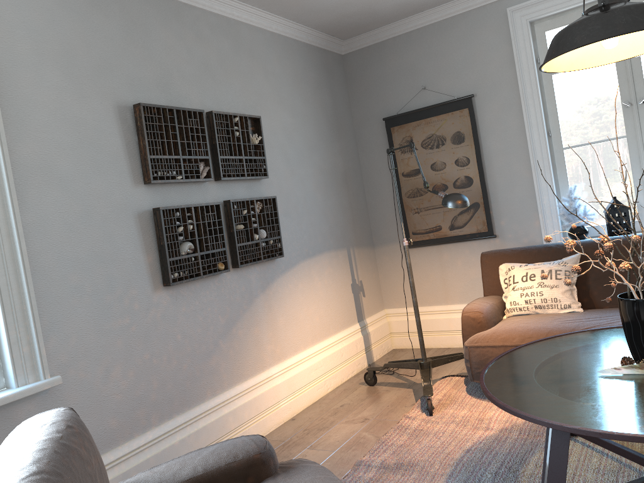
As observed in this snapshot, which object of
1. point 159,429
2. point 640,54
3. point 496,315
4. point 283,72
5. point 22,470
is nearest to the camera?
point 22,470

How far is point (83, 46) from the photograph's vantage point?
270cm

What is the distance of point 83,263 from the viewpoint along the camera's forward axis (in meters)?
2.56

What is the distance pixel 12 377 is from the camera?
2220mm

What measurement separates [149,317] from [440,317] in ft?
8.78

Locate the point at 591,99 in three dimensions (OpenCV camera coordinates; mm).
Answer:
(1932, -995, 3998)

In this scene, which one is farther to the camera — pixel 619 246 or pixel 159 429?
pixel 619 246

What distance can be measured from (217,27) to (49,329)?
7.08ft

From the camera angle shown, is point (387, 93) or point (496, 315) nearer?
point (496, 315)

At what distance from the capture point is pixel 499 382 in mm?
2194

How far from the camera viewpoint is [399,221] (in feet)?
15.9

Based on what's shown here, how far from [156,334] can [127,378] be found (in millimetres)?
267

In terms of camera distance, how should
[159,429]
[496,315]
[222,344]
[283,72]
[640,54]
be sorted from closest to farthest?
1. [640,54]
2. [159,429]
3. [222,344]
4. [496,315]
5. [283,72]

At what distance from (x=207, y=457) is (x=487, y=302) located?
2278 millimetres

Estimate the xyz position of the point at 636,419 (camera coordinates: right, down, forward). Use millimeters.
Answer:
(940, 544, 1669)

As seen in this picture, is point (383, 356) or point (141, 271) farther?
point (383, 356)

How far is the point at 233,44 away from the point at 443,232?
222 cm

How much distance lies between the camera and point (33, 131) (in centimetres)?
243

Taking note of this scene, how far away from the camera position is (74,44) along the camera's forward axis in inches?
105

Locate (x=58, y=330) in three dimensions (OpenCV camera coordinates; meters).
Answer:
(-1.14, 0.40, 2.41)

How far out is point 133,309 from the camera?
108 inches

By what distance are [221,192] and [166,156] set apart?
0.50m

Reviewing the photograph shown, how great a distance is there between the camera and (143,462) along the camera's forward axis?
264 centimetres
